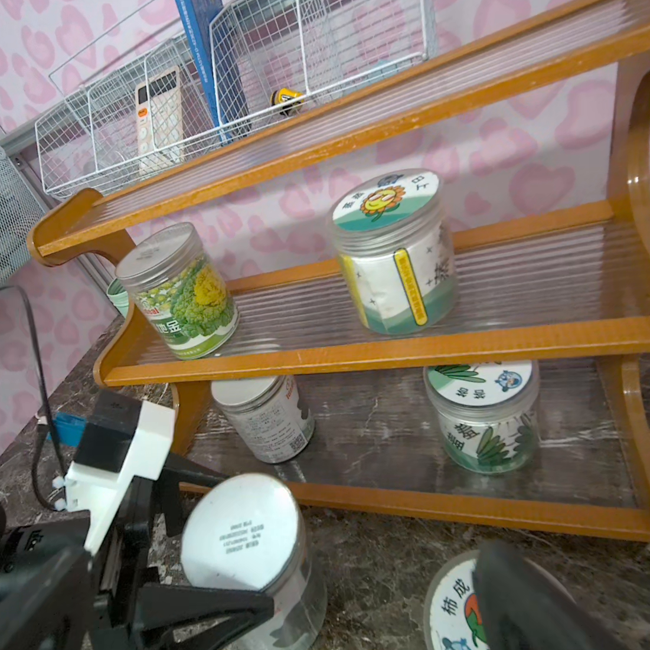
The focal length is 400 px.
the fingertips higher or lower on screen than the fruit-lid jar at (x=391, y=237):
lower
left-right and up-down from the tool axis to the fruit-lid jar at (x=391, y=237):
right by 71 mm / up by 30 mm
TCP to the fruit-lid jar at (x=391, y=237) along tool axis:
198 mm
